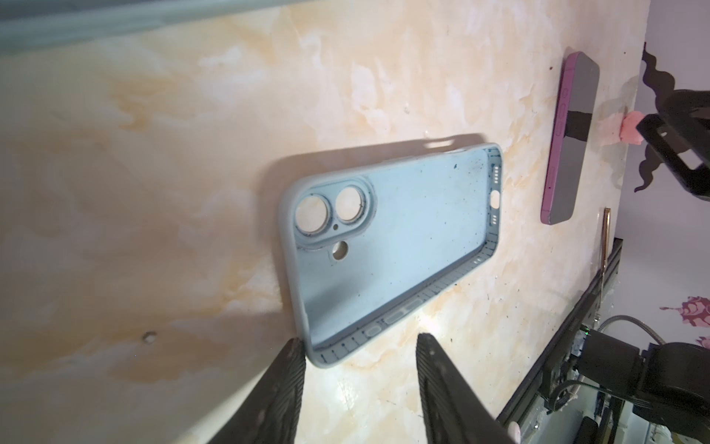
the point at 414,413 depth (from camera): 163 millimeters
the point at 611,181 distance from viewpoint: 403 millimeters
the point at 120,324 camera range: 69 millimeters
point-to-point distance the point at 540,369–the point at 257,171: 394 millimeters
depth of the point at 492,274: 199 millimeters
straight-line distance the point at 279,105 to the point at 611,181: 541 millimeters
the point at 279,105 compared to the point at 540,369, nearer: The point at 279,105
